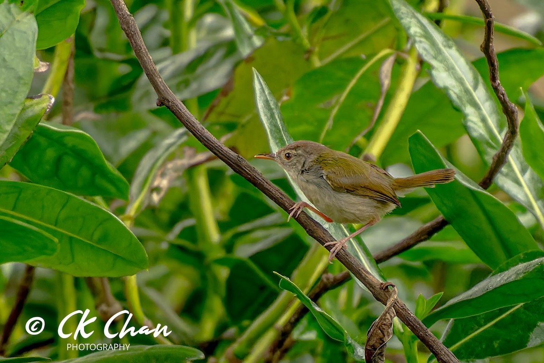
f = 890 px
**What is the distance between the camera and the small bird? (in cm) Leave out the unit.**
52.0

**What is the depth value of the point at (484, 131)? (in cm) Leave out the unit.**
46.9

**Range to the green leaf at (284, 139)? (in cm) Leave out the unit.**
46.8

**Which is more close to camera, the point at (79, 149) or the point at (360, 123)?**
point at (79, 149)

